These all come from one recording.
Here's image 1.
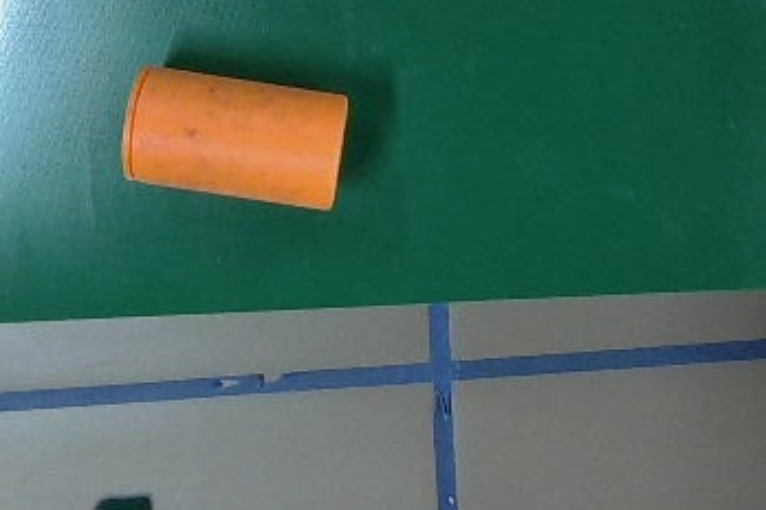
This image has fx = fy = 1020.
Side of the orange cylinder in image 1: left.
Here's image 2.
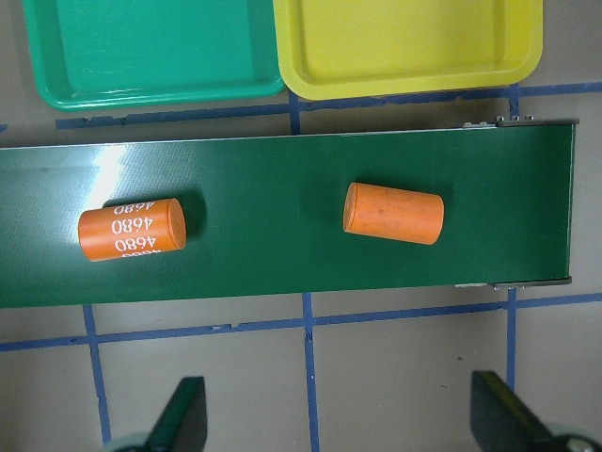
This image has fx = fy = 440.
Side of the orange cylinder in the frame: left.
